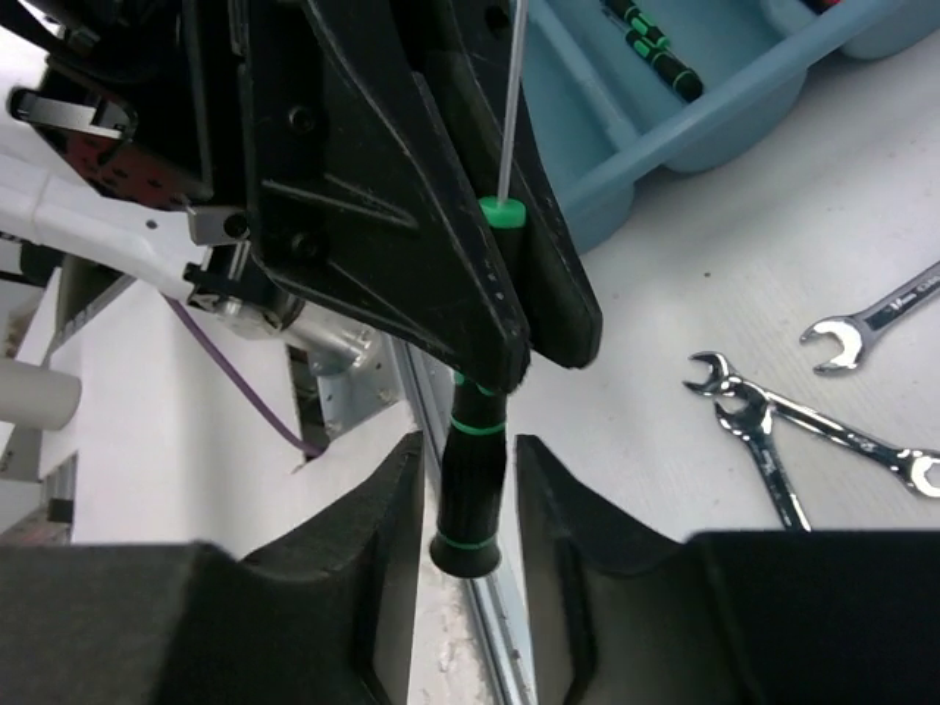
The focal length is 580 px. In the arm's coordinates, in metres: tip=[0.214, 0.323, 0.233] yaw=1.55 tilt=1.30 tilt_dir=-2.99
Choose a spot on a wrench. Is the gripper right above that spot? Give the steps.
Wrench: pixel (857, 331)
Going straight down, the gripper lands at: (469, 447)
Gap right in the picture ≈ 0.113 m
Gap up in the picture ≈ 0.104 m
Picture right, in the arm's axes = (cos(yaw), sin(yaw)) = (cos(1.55), sin(1.55)) = (0.021, 1.000)
Picture up, in the arm's axes = (-sin(yaw), cos(yaw)) = (-1.000, 0.021)
Move = gap right × picture right + gap up × picture up = 0.113 × (0.021, 1.000) + 0.104 × (-1.000, 0.021) = (-0.102, 0.115) m
Goal = tip + move = (0.214, 0.323) + (-0.102, 0.115) = (0.112, 0.438) m
Distance to move = √((-0.102)² + 0.115²) = 0.154 m
Lined up (within 0.02 m)? 0.154 ≥ 0.02, so no
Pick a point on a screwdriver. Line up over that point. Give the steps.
Screwdriver: pixel (464, 551)
Going straight down, the gripper lands at: (469, 447)
Gap right in the picture ≈ -0.002 m
Gap up in the picture ≈ -0.026 m
Picture right, in the arm's axes = (cos(yaw), sin(yaw)) = (cos(1.55), sin(1.55)) = (0.021, 1.000)
Picture up, in the arm's axes = (-sin(yaw), cos(yaw)) = (-1.000, 0.021)
Move = gap right × picture right + gap up × picture up = -0.002 × (0.021, 1.000) + (-0.026) × (-1.000, 0.021) = (0.026, -0.003) m
Goal = tip + move = (0.214, 0.323) + (0.026, -0.003) = (0.240, 0.320) m
Distance to move = √(0.026² + (-0.003)²) = 0.026 m
Lined up to begin with (within 0.02 m)? 0.026 ≥ 0.02, so no
